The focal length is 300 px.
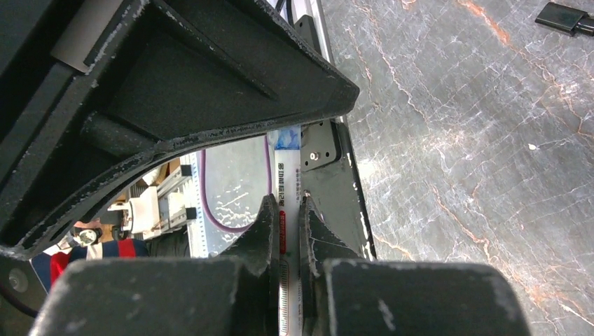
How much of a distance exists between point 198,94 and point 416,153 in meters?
0.24

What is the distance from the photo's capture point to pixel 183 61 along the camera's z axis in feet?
0.32

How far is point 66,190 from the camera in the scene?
0.09m

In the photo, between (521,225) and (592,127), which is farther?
(521,225)

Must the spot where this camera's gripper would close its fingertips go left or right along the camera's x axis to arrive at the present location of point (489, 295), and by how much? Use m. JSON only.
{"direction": "right", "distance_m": 0.022}

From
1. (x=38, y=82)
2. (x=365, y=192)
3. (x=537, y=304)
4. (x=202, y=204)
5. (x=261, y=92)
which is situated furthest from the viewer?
(x=202, y=204)

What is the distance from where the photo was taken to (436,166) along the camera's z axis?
0.27 meters

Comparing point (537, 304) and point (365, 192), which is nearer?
point (537, 304)

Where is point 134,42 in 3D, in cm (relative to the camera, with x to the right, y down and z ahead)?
(-4.5, -3.6, 8.4)

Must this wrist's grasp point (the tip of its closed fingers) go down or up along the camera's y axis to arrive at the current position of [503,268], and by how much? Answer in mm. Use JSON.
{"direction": "down", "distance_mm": 60}

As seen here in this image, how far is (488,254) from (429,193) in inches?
2.62

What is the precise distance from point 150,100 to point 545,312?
0.28 meters

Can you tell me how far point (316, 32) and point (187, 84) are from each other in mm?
332

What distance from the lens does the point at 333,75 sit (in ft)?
0.39

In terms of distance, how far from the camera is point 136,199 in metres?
0.92

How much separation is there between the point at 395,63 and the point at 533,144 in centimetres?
14.2

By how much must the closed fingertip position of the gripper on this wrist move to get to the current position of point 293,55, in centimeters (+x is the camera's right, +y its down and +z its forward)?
(0.1, -5.9, -3.7)

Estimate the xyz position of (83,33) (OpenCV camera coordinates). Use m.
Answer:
(-0.055, -0.035, 0.078)

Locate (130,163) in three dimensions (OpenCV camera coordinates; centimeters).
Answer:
(-4.7, -0.2, 8.6)

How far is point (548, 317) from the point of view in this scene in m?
0.21

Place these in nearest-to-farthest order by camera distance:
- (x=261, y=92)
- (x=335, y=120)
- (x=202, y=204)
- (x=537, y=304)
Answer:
(x=261, y=92)
(x=537, y=304)
(x=335, y=120)
(x=202, y=204)

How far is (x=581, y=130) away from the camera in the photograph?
7.66 inches

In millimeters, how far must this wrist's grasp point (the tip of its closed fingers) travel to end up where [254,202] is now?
375

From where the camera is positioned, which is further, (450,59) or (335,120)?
(335,120)

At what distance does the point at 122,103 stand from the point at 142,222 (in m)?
0.92

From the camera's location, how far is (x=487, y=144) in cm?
23.7

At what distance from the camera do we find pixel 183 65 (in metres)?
0.10
